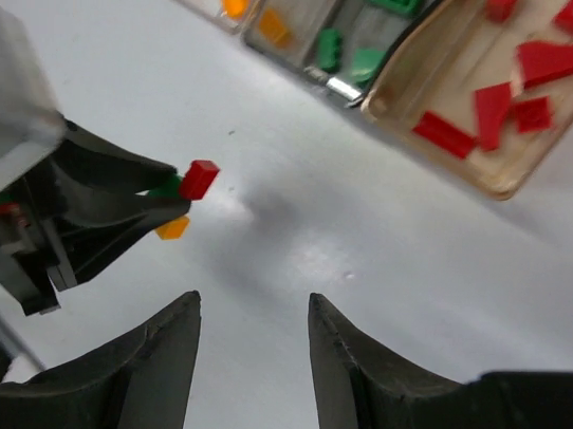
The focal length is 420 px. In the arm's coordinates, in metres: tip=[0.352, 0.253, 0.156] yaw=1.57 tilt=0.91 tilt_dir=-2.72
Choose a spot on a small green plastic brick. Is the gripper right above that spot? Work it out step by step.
Small green plastic brick: at (330, 36)
Going straight down, the gripper lands at: (360, 265)
Error right in the picture: about -0.017 m
Error up in the picture: about 0.145 m
Picture right, in the arm's axes = (cos(yaw), sin(yaw)) = (cos(1.57), sin(1.57)) = (0.001, 1.000)
Picture up, in the arm's axes = (-sin(yaw), cos(yaw)) = (-1.000, 0.001)
Move = error right * picture right + error up * picture up = -0.017 * (0.001, 1.000) + 0.145 * (-1.000, 0.001) = (-0.145, -0.017) m
Target = tip + move = (0.352, 0.253) + (-0.145, -0.017) = (0.207, 0.236) m
Length of the move = sqrt((-0.145)^2 + (-0.017)^2) = 0.146 m
Lined up (within 0.02 m)? 0.146 >= 0.02, so no
